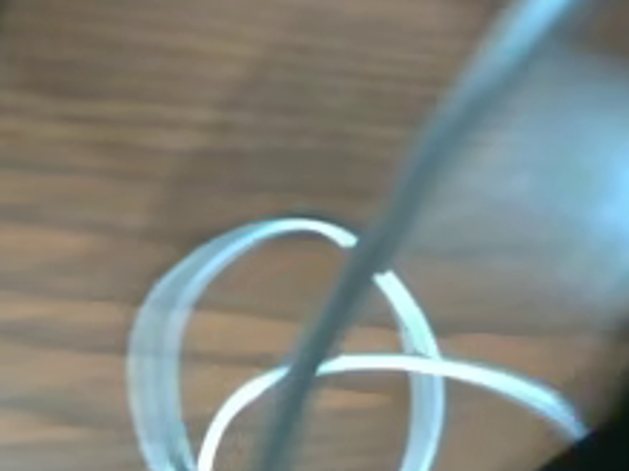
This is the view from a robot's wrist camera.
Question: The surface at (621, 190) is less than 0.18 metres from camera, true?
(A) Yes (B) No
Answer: B

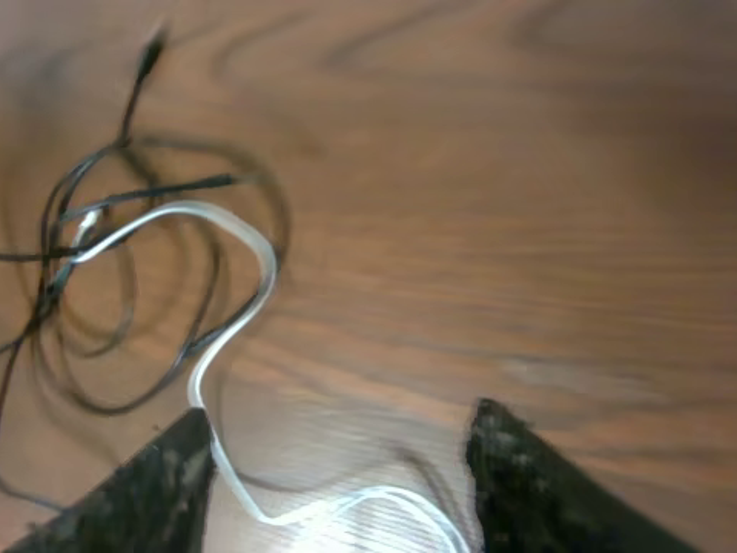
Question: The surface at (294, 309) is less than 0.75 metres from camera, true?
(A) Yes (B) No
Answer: A

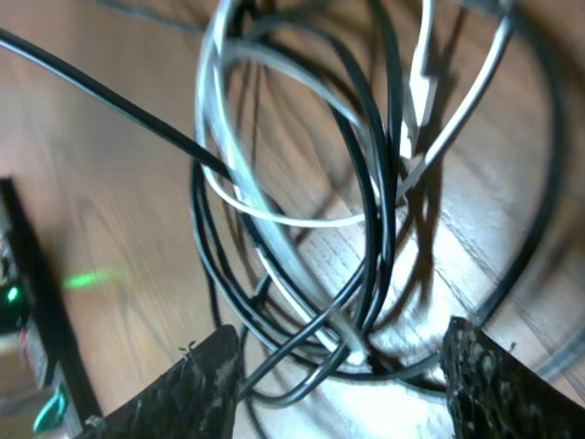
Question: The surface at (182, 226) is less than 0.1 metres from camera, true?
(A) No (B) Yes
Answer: A

